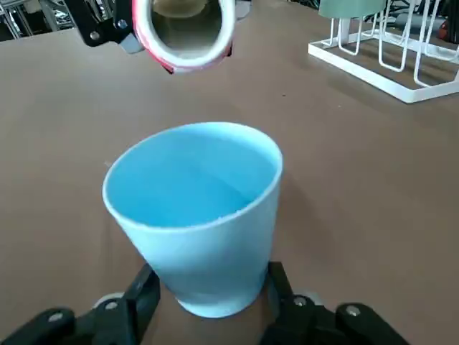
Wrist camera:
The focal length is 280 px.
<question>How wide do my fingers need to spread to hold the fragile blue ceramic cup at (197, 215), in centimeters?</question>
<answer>I'd put it at 7.0 cm.</answer>
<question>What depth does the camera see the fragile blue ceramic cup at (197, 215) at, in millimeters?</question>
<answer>Estimated at 173 mm.</answer>
